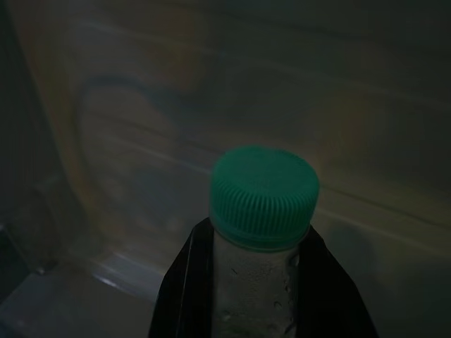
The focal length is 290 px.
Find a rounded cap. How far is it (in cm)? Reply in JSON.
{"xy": [265, 188], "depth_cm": 7.0}
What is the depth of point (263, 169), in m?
0.073
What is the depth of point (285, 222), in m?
0.068
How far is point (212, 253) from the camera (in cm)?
7.2
